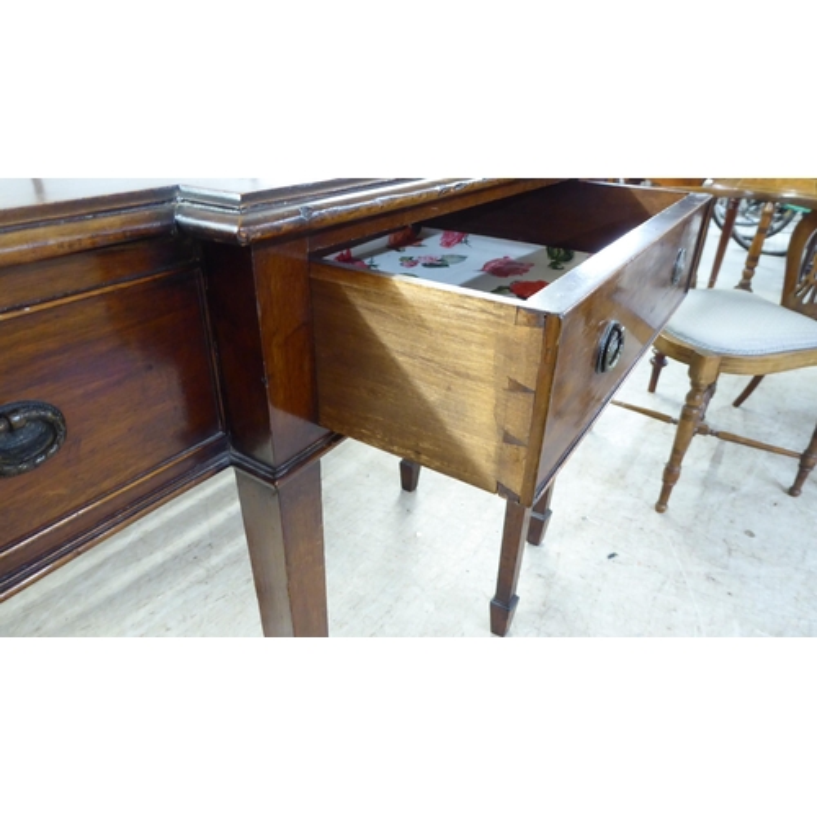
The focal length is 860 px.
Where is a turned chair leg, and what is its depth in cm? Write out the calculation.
Pixel: (688, 422)
Endpoints: (659, 512), (709, 358)
Apparent size = sqrt((709 - 659)^2 + (512 - 358)^2) = 162 px
Real size ≈ 32.6 cm
Distance from the camera = focal length * real size / apparent size = 860 * 32.6 / 162 = 173.1 cm
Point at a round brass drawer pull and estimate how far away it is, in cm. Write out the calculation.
Pixel: (610, 347)
Endpoints: (603, 373), (616, 321)
Apparent size = sqrt((616 - 603)^2 + (373 - 321)^2) = 54 px
Real size ≈ 5.8 cm
Distance from the camera = focal length * real size / apparent size = 860 * 5.8 / 54 = 92.4 cm
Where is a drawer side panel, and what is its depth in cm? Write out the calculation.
Pixel: (427, 373)
Endpoints: (312, 299), (528, 437)
Apparent size = sqrt((528 - 312)^2 + (437 - 299)^2) = 256 px
Real size ≈ 25.4 cm
Distance from the camera = focal length * real size / apparent size = 860 * 25.4 / 256 = 85.3 cm
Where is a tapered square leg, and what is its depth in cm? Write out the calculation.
Pixel: (286, 551)
Endpoints: (280, 482), (298, 634)
Apparent size = sqrt((298 - 280)^2 + (634 - 482)^2) = 153 px
Real size ≈ 18.3 cm
Distance from the camera = focal length * real size / apparent size = 860 * 18.3 / 153 = 102.9 cm
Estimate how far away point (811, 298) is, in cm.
190.9
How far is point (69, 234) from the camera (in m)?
0.718
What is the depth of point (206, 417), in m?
0.920
